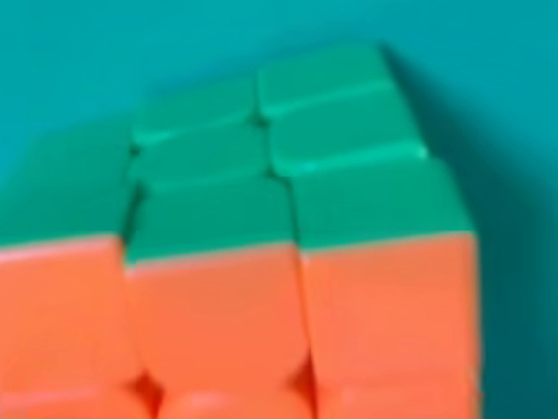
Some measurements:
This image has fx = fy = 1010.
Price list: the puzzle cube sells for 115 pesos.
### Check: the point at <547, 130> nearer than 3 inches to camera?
No.

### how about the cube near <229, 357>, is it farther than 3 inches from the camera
Yes.

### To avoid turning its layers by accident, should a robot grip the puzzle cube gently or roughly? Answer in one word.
Gently

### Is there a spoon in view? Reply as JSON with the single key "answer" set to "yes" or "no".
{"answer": "no"}

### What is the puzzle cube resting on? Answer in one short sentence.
The puzzle cube is on a plain teal surface.

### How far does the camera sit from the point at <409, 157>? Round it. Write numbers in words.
Five inches.

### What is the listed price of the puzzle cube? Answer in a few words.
115 pesos

